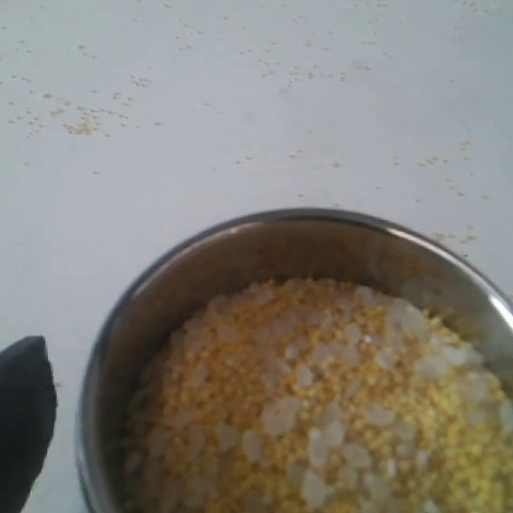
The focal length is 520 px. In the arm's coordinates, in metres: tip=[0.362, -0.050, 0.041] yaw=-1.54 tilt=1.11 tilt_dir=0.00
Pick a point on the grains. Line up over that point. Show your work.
Grains: at (333, 406)
Where the gripper would land: (254, 373)
Error right in the image ≈ 0.010 m
Error up in the image ≈ -0.022 m
Image right, in the arm's axes = (cos(yaw), sin(yaw)) = (cos(-1.54), sin(-1.54)) = (0.031, -1.000)
Image up, in the arm's axes = (-sin(yaw), cos(yaw)) = (1.000, 0.031)
Move = error right · image right + error up · image up = 0.010 · (0.031, -1.000) + (-0.022) · (1.000, 0.031) = (-0.022, -0.011) m
Goal = tip + move = (0.362, -0.050) + (-0.022, -0.011) = (0.340, -0.061) m
Distance to move = √((-0.022)² + (-0.011)²) = 0.025 m
Already lined up (within 0.02 m)? 0.025 ≥ 0.02, so no
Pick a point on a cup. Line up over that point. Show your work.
Cup: at (228, 241)
Where the gripper would land: (254, 373)
Error right in the image ≈ -0.007 m
Error up in the image ≈ 0.004 m
Image right, in the arm's axes = (cos(yaw), sin(yaw)) = (cos(-1.54), sin(-1.54)) = (0.031, -1.000)
Image up, in the arm's axes = (-sin(yaw), cos(yaw)) = (1.000, 0.031)
Move = error right · image right + error up · image up = -0.007 · (0.031, -1.000) + 0.004 · (1.000, 0.031) = (0.004, 0.007) m
Goal = tip + move = (0.362, -0.050) + (0.004, 0.007) = (0.366, -0.043) m
Distance to move = √(0.004² + 0.007²) = 0.008 m
Already lined up (within 0.02 m)? 0.008 < 0.02, so yes
